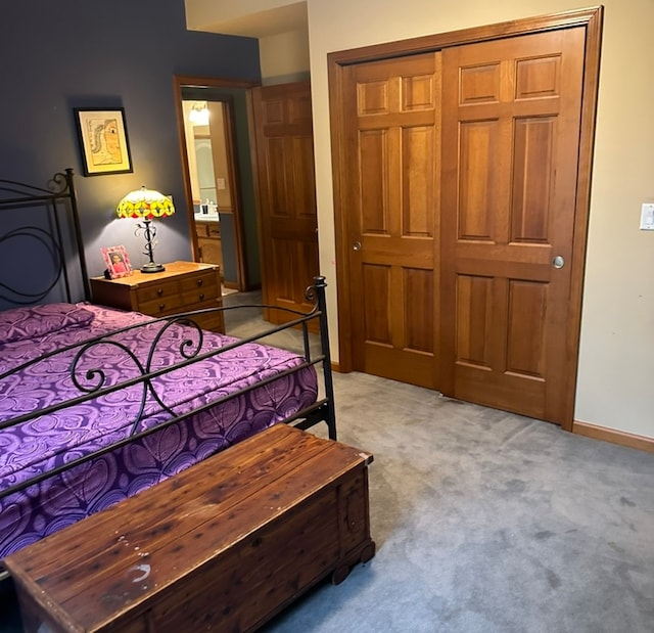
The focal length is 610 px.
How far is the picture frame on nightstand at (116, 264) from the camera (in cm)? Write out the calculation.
Opposite edges: (114, 246), (119, 278)
True size ~ 22.3 cm
Size in pixels = sqrt((119 - 114)**2 + (278 - 246)**2) = 32 px
Distance from the camera = focal length * true size / size in pixels = 610 * 22.3 / 32 = 425.1 cm
